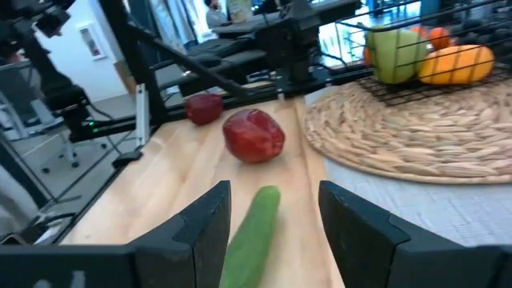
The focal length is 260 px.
[request] fingertips to the cucumber, forward component along the tool axis only?
[reply] 92 millimetres
[request] How far must the arm move sideways so the gripper is aligned with the cucumber?
[reply] Left by 15 millimetres
